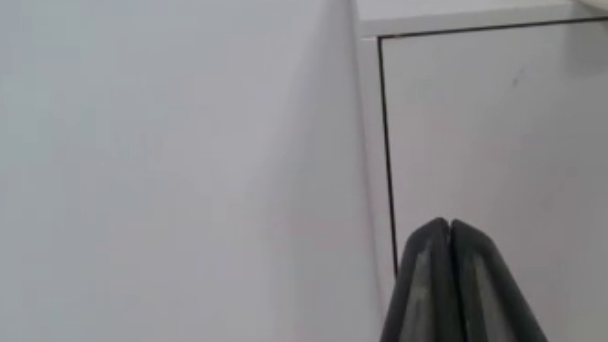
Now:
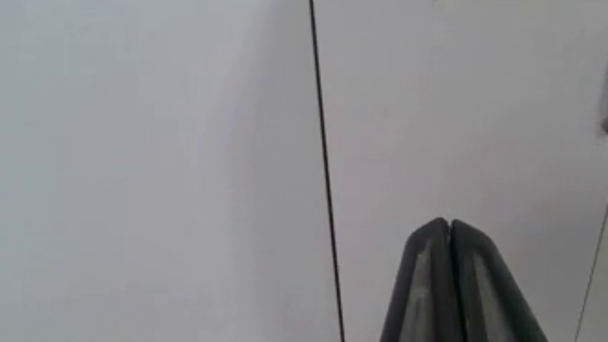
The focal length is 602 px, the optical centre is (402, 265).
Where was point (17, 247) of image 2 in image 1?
[53, 314]
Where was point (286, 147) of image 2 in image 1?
[327, 203]
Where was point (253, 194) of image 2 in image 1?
[294, 251]
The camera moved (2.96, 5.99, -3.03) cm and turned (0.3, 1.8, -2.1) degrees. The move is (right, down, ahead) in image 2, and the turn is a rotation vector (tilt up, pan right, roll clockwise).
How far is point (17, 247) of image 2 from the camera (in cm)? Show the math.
In image 1: (53, 314)
Lens distortion: small
With the camera's turn undone = (53, 314) rotated by (-0.3, -1.8, 2.1) degrees = (25, 305)
Disparity in y = 305 - 247 = 58 px
Pixels from centre = 305 - 265 = 40 px
Depth = (focal length × move down - pixels from centre × move ahead) / disparity = (602 × 5.99 - 40 × (-3.03)) / 58 = (3605.98 - (-121.2)) / 58 = 3727.18 / 58 = 64.3 cm
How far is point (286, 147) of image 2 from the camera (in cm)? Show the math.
In image 1: (327, 203)
Lens distortion: small
With the camera's turn undone = (327, 203) rotated by (-0.3, -1.8, 2.1) degrees = (310, 203)
Disparity in y = 203 - 147 = 56 px
Pixels from centre = 203 - 265 = -62 px
Depth = (focal length × move down - pixels from centre × move ahead) / disparity = (602 × 5.99 - (-62) × (-3.03)) / 56 = (3605.98 - 187.86) / 56 = 3418.12 / 56 = 61.0 cm
